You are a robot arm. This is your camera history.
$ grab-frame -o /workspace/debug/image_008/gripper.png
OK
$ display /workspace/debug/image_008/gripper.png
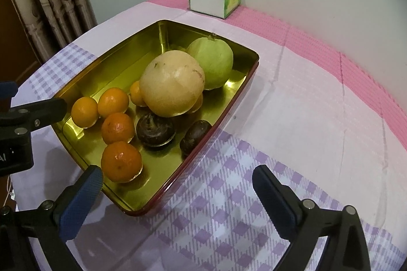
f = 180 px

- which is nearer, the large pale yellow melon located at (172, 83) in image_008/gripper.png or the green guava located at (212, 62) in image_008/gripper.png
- The large pale yellow melon
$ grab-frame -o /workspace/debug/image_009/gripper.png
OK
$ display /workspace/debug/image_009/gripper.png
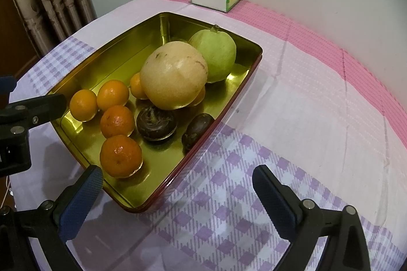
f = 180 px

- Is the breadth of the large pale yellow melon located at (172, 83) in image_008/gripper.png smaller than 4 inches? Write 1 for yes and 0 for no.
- 1
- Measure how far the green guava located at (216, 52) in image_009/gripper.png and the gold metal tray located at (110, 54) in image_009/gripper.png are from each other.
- Around 5.7 inches
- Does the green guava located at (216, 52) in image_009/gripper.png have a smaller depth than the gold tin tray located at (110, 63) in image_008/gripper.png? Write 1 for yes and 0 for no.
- 1
